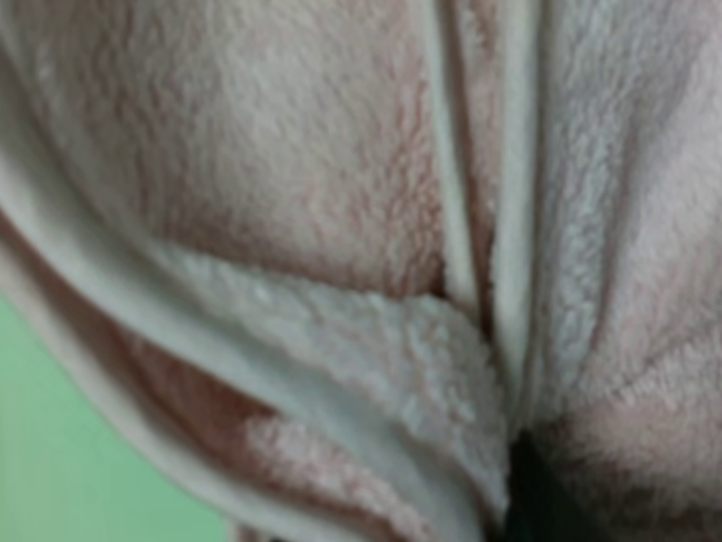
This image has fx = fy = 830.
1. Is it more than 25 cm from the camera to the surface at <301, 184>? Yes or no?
no
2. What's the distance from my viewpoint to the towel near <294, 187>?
11.7 cm
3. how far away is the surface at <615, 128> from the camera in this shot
12.1 cm
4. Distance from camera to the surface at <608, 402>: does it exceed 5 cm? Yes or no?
yes
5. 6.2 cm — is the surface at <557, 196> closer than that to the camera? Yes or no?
no
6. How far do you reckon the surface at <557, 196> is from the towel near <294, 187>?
3.8 cm
